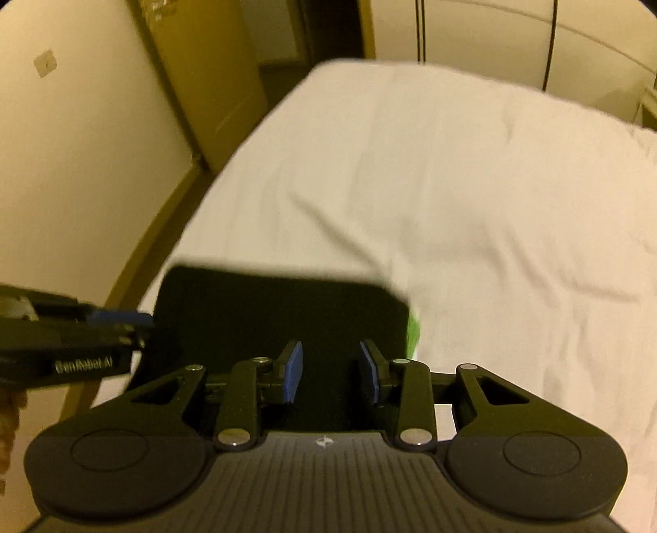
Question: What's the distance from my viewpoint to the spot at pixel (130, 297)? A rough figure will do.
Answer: 117 cm

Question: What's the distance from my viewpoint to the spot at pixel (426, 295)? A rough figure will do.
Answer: 34 cm

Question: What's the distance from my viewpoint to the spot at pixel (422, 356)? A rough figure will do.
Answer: 31 cm

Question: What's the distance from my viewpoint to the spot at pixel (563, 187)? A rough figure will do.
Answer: 42 cm

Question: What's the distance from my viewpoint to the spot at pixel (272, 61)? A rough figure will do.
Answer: 248 cm

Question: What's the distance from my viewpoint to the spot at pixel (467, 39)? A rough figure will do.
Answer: 120 cm

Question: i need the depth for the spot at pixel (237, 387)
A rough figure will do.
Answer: 8 cm

